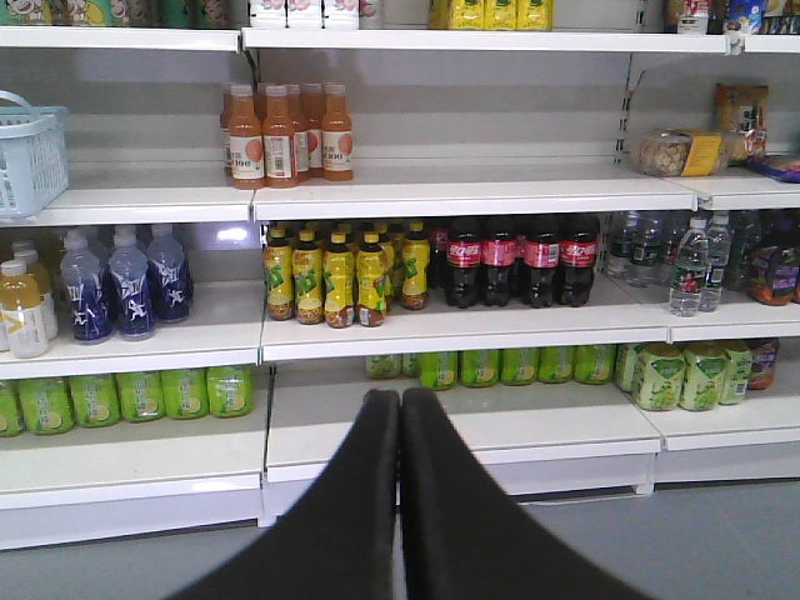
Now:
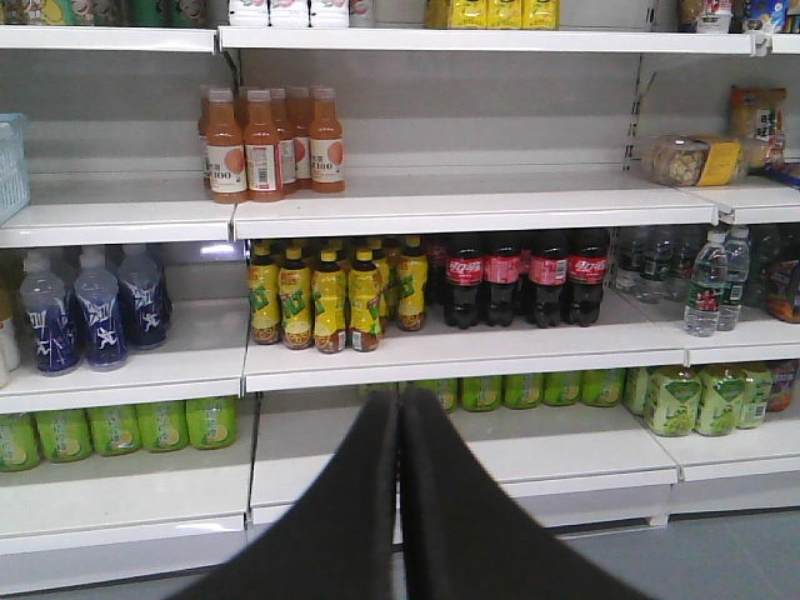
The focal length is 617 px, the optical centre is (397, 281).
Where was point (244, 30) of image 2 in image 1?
[264, 31]
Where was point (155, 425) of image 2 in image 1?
[178, 394]
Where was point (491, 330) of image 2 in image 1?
[489, 310]
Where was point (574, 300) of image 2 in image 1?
[566, 282]
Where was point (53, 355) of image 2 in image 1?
[88, 325]
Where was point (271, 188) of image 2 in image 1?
[287, 175]
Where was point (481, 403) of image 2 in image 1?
[480, 379]
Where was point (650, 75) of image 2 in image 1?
[639, 73]
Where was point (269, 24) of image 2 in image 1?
[286, 26]
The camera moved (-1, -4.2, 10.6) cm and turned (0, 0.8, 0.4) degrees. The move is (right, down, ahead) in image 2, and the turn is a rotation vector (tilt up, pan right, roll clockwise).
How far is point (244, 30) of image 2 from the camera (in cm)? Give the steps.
Same point in image 1: (264, 31)
Lens distortion: small
Corrected for the turn = (264, 31) rotated by (0, -0.8, -0.4) degrees = (253, 31)
Shift in x = 253 - 244 = 9 px, too small to triangulate
Depth by eye ≈ 91.6 cm
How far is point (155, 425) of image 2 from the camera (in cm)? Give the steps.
Same point in image 1: (178, 394)
Lens distortion: small
Corrected for the turn = (178, 394) rotated by (0, -0.8, -0.4) degrees = (169, 396)
Shift in y = 396 - 425 = -29 px
Pixels from centre = 396 - 281 = 115 px
Depth = (focal length × move down - pixels from centre × move ahead) / shift = (617 × (-4.2) - 115 × 10.6) / (-29) = (-2591.4 - 1219) / (-29) = -3810.4 / (-29) = 131.4 cm
